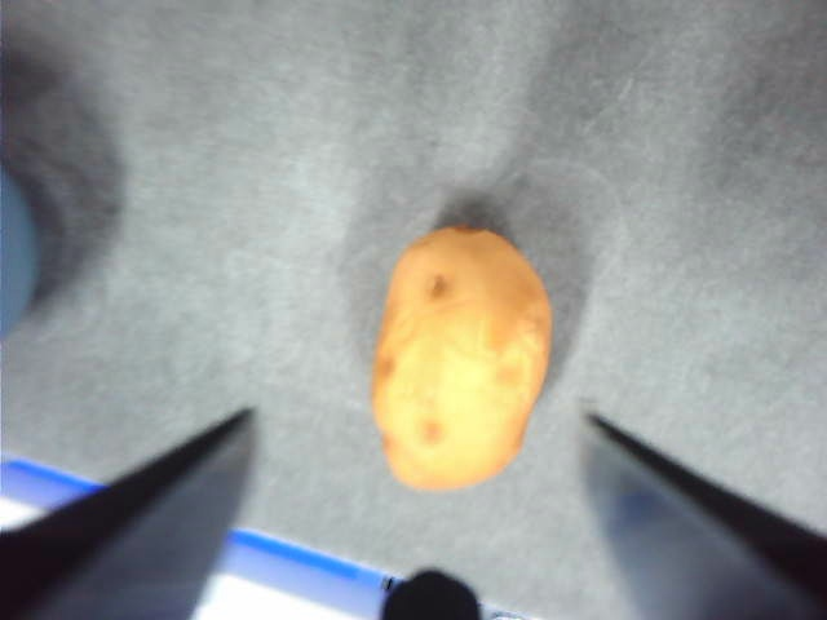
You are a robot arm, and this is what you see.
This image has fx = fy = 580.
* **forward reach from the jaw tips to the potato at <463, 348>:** 2.0 inches
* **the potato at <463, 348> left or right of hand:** right
